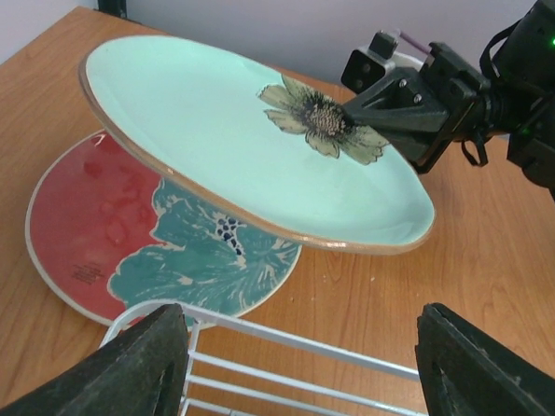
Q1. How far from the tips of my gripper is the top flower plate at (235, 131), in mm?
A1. 144

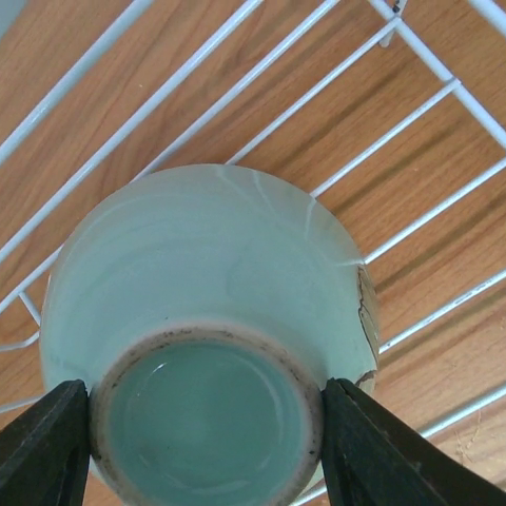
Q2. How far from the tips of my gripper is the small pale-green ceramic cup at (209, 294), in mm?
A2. 27

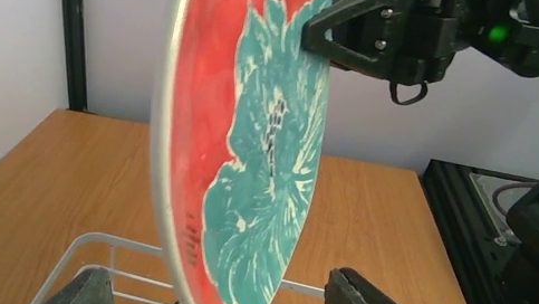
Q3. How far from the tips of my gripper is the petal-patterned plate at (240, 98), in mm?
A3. 121

